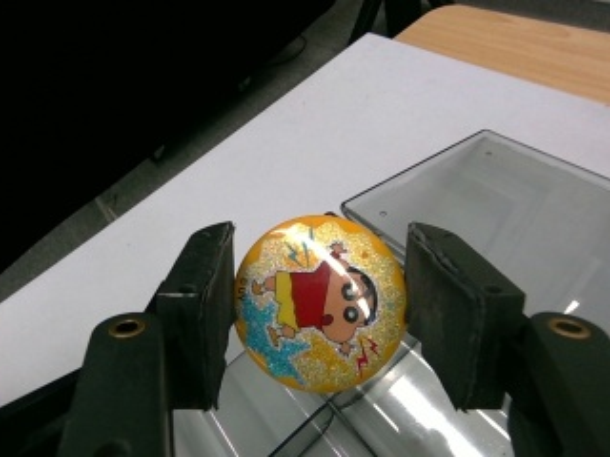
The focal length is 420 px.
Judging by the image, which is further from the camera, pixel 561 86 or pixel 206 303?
pixel 561 86

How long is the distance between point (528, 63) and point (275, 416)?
1.032ft

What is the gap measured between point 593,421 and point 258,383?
0.577ft

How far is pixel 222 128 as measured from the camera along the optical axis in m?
1.448

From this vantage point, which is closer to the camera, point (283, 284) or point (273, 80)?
point (283, 284)

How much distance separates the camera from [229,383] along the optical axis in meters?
0.212

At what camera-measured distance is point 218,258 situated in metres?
0.083

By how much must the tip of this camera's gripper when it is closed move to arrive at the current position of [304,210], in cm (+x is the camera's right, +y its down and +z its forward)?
(-0.4, -1.8, 16.1)

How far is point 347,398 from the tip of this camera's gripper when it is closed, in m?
0.105

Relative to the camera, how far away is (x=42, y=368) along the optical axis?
25.1 cm

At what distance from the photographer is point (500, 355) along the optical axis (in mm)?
70

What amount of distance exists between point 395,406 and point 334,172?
156mm

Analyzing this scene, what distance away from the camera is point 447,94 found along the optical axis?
11.90 inches

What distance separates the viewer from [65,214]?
50.14 inches

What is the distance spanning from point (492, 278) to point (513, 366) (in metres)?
0.015

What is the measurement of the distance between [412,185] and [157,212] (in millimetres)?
187

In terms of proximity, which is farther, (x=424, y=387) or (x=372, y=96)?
(x=372, y=96)

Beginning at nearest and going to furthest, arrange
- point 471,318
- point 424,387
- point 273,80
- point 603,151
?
1. point 471,318
2. point 424,387
3. point 603,151
4. point 273,80

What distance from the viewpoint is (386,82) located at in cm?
32.9

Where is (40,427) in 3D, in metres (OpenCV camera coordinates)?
(-0.040, 0.030, 0.060)

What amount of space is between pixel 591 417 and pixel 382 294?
0.045 m

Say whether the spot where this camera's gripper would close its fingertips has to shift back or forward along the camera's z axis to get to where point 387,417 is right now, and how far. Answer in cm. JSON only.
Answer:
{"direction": "forward", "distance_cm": 7.0}

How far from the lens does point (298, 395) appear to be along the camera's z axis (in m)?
0.196

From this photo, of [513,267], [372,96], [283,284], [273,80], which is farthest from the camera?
[273,80]

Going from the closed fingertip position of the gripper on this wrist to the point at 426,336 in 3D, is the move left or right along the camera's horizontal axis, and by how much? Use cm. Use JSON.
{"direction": "right", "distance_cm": 2.2}

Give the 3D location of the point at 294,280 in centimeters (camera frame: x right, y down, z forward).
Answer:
(-0.2, 1.2, 9.1)

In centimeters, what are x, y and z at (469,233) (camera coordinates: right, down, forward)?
(8.9, 0.3, 22.9)
